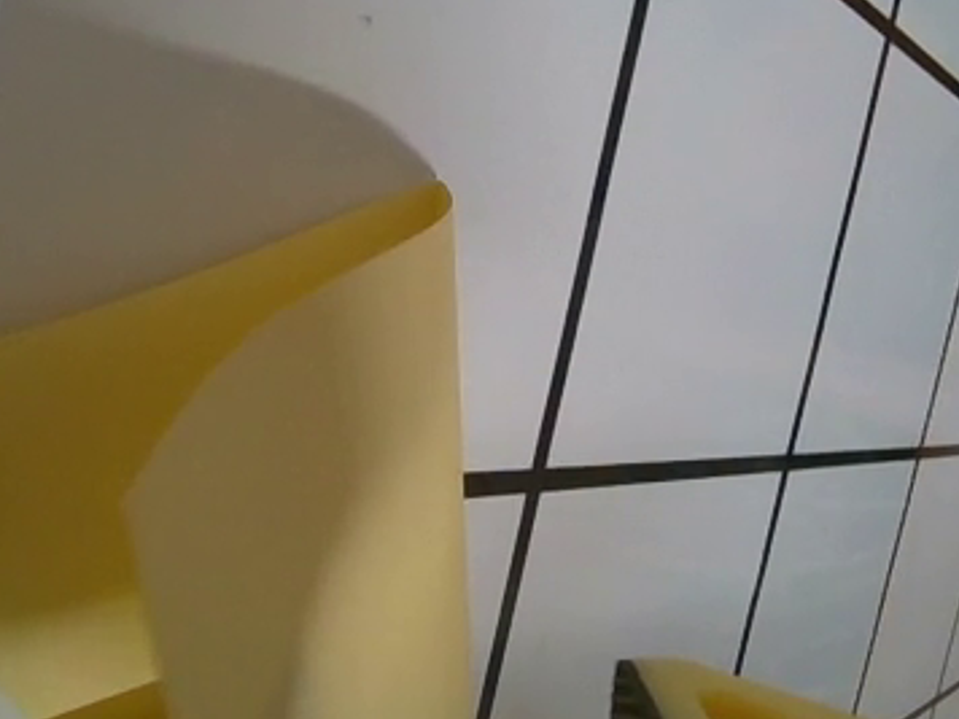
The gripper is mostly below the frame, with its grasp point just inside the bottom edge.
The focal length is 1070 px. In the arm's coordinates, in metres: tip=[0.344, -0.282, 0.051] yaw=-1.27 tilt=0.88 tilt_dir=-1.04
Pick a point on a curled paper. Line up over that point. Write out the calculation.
Curled paper: pixel (74, 445)
Spot straight below the gripper: (180, 553)
Error right in the image ~ -0.012 m
Error up in the image ~ 0.018 m
Image right, in the arm's axes = (cos(yaw), sin(yaw)) = (cos(-1.27), sin(-1.27)) = (0.296, -0.955)
Image up, in the arm's axes = (-sin(yaw), cos(yaw)) = (0.955, 0.296)
Move = error right * image right + error up * image up = -0.012 * (0.296, -0.955) + 0.018 * (0.955, 0.296) = (0.014, 0.017) m
New position = tip + move = (0.344, -0.282) + (0.014, 0.017) = (0.358, -0.265) m
Distance to move = sqrt(0.014**2 + 0.017**2) = 0.022 m
Lined up before moving (within 0.02 m)? 0.022 >= 0.02, so no
